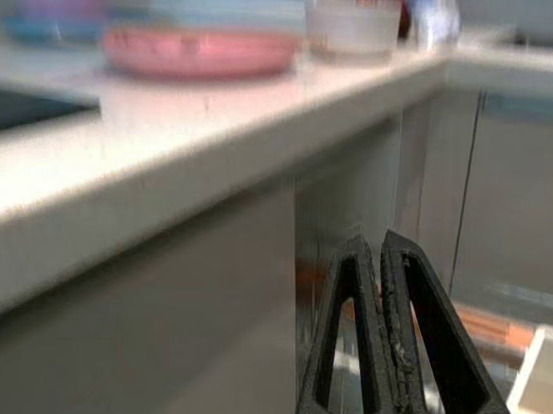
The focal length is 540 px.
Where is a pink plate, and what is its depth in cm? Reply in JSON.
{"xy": [149, 56], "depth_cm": 47.1}
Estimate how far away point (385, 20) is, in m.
0.607
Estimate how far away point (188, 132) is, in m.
0.348
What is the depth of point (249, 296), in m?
0.472
